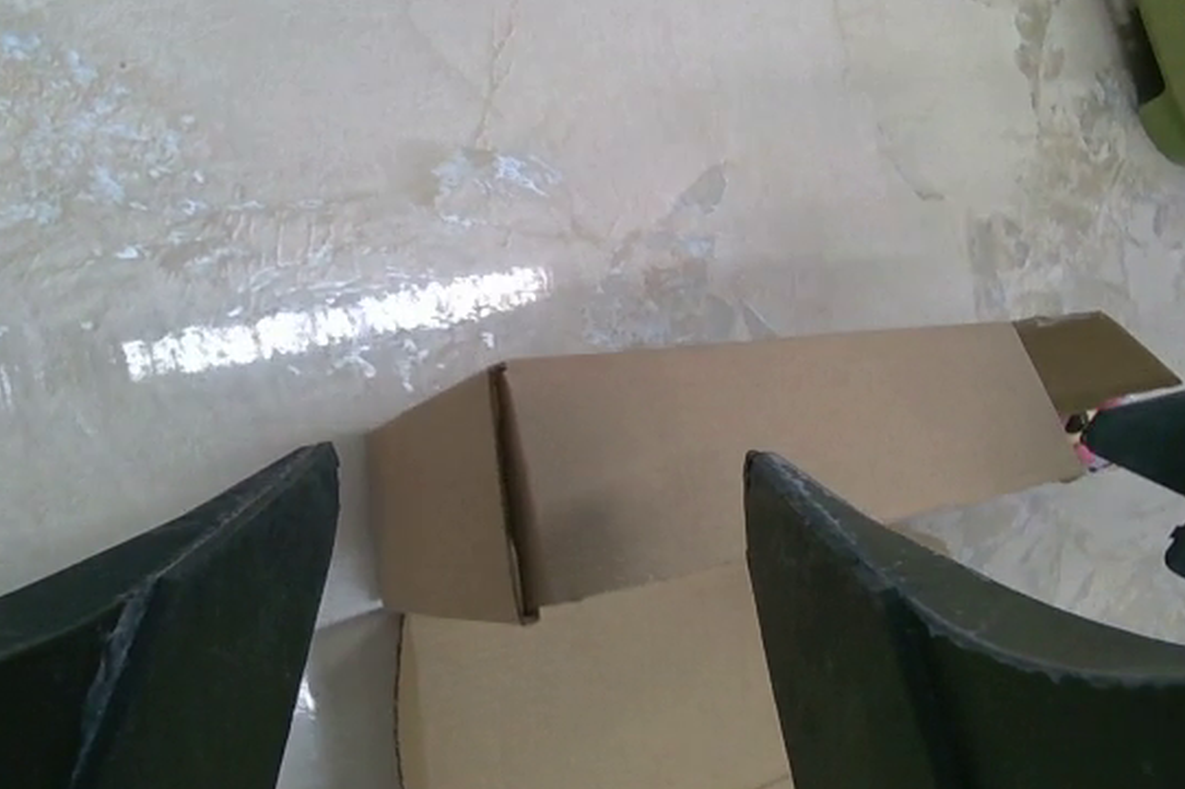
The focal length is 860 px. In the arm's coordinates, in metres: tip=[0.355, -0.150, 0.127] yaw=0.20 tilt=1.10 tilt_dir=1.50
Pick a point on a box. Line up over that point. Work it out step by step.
Box: at (582, 696)
Where the gripper would land: (462, 469)
Gap right in the picture ≈ 0.074 m
Gap up in the picture ≈ -0.069 m
Picture right, in the arm's axes = (cos(yaw), sin(yaw)) = (cos(0.20), sin(0.20)) = (0.980, 0.199)
Picture up, in the arm's axes = (-sin(yaw), cos(yaw)) = (-0.199, 0.980)
Move = gap right × picture right + gap up × picture up = 0.074 × (0.980, 0.199) + (-0.069) × (-0.199, 0.980) = (0.086, -0.053) m
Target = tip + move = (0.355, -0.150) + (0.086, -0.053) = (0.441, -0.203) m
Distance to move = √(0.086² + (-0.053)²) = 0.101 m
Lined up to begin with (within 0.02 m)? 0.101 ≥ 0.02, so no
